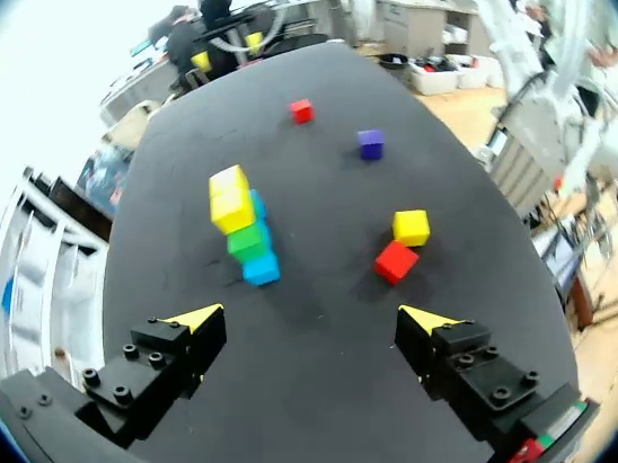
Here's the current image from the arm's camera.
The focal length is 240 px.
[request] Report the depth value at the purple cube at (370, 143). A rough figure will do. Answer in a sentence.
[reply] The depth is 12 in.
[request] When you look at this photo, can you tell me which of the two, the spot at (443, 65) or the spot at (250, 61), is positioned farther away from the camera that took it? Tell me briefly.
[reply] The spot at (250, 61).
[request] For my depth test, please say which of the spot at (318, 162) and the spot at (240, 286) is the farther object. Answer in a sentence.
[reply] The spot at (318, 162) is farther.
